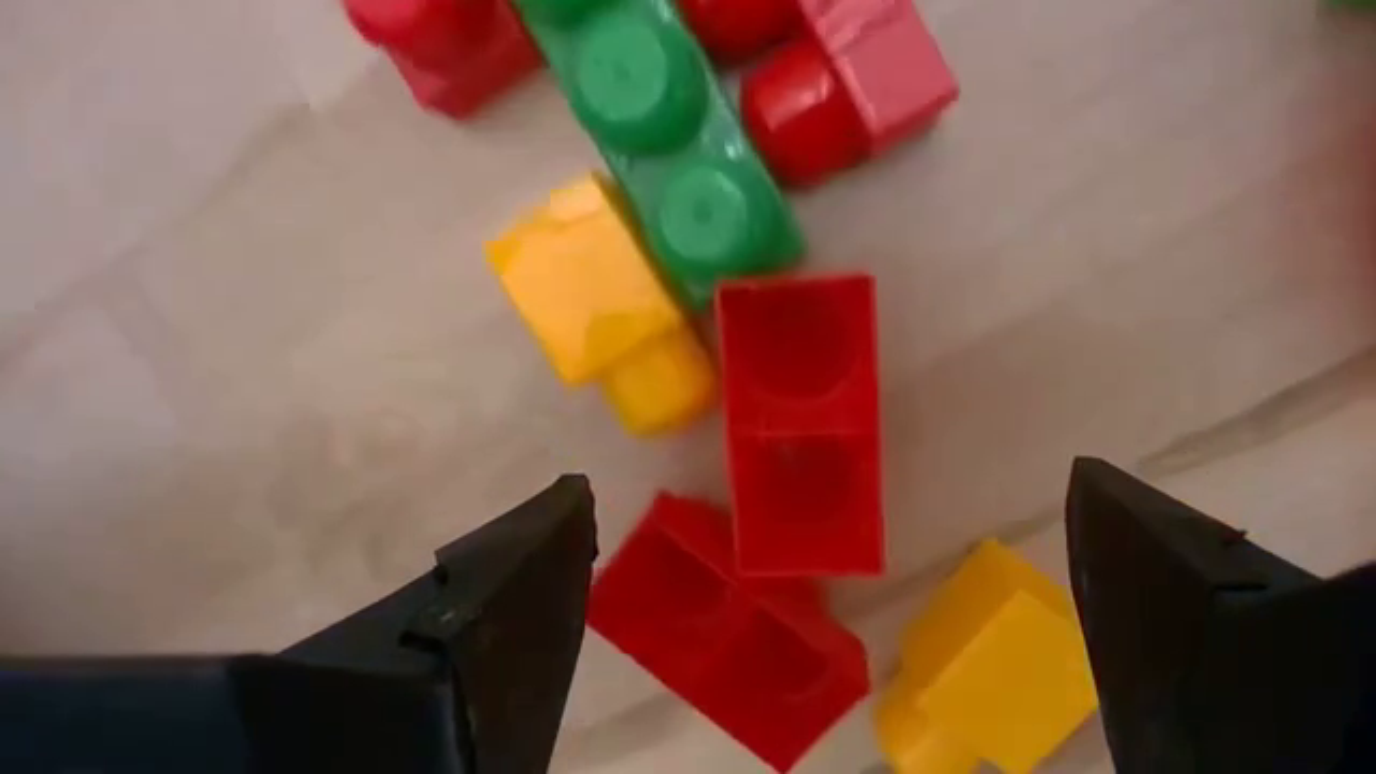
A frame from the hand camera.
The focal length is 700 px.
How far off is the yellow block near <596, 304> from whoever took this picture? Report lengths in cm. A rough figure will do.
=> 15
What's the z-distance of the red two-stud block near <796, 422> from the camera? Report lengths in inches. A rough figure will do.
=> 6
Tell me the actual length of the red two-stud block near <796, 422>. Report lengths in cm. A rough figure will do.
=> 6
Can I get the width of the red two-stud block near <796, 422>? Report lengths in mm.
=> 32
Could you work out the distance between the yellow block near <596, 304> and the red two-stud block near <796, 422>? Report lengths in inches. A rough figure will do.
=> 2
